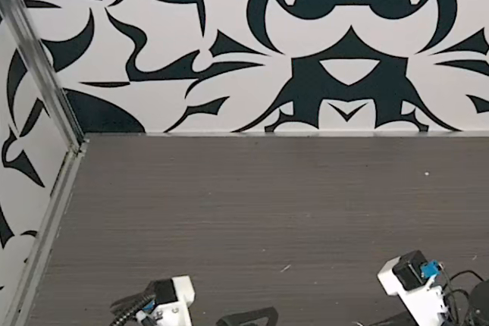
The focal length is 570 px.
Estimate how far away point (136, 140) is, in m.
1.24
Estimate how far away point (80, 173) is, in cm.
121.4
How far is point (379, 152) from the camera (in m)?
1.26
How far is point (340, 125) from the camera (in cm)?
126.2
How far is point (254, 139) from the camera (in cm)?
123.6
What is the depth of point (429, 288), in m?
0.59
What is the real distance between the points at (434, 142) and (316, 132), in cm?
26.1
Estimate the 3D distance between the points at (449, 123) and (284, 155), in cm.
36.9
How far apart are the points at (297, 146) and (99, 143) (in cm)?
43.0
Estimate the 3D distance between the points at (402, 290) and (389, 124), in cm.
71.3
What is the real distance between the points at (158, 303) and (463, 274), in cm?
33.5
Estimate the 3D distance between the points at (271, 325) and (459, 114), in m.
0.76
